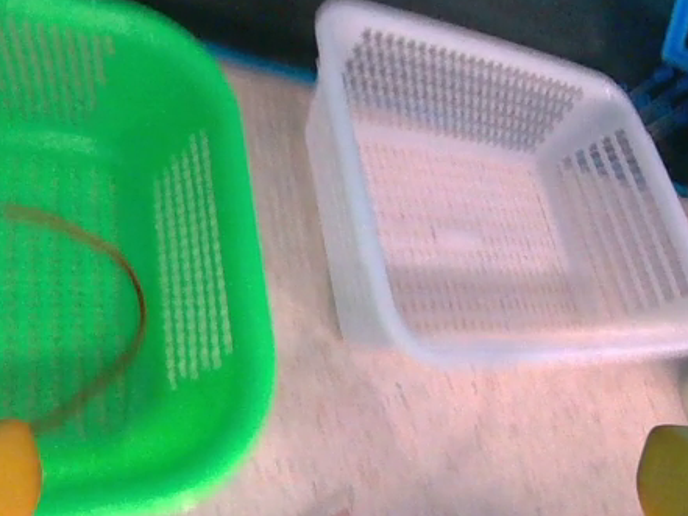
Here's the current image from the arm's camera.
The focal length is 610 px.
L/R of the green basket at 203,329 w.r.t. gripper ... left
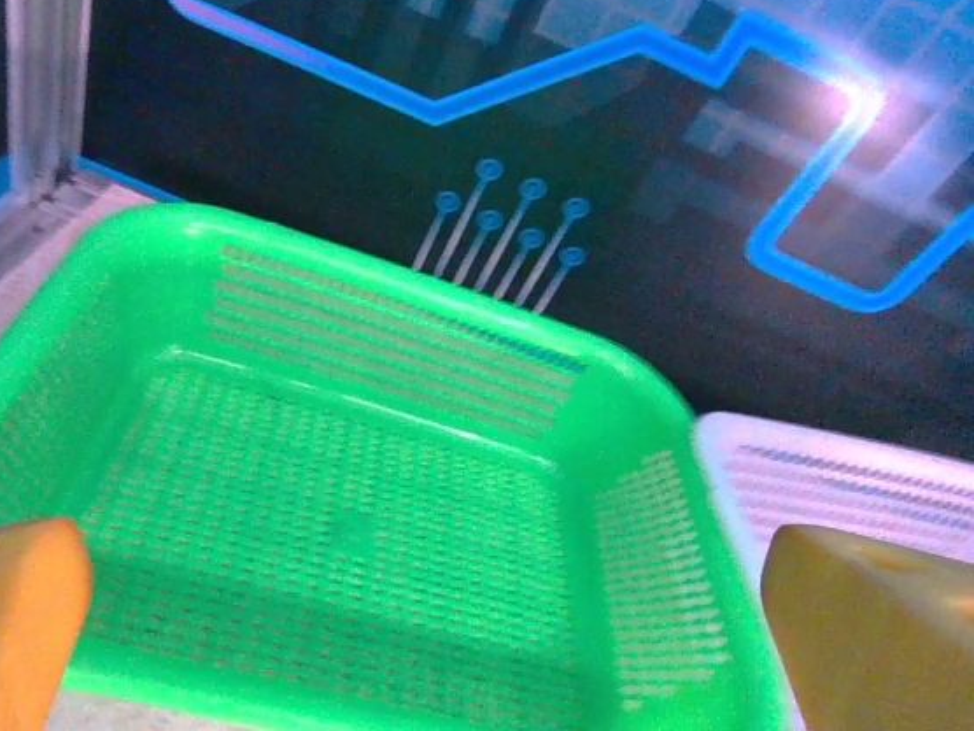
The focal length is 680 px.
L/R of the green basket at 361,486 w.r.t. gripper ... left
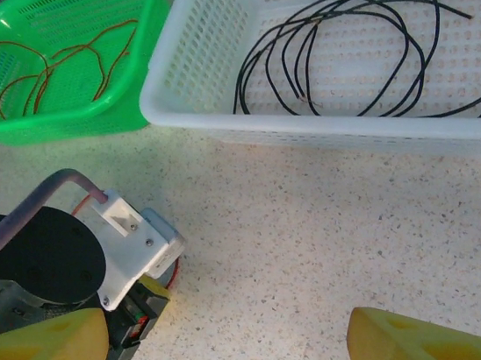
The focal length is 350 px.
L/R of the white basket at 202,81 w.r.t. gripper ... left
